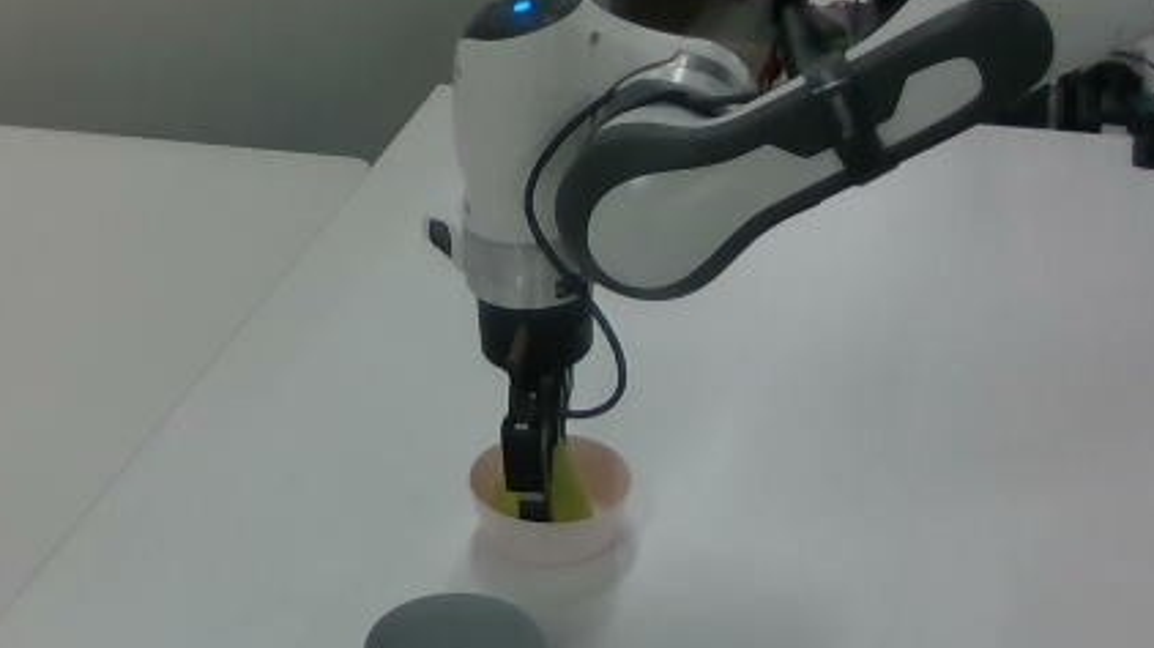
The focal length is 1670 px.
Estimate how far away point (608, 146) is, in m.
0.887
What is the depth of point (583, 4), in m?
0.943
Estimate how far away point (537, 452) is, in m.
1.074
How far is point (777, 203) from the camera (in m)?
0.869
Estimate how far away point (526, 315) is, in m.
1.069
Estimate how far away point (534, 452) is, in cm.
107.4
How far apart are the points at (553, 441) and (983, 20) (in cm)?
39.2
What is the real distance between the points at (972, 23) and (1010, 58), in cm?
2.6
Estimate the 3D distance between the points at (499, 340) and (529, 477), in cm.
9.6
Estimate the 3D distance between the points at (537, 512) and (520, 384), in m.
0.100
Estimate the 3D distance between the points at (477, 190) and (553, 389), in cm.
15.9
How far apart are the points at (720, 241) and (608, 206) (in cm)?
6.3
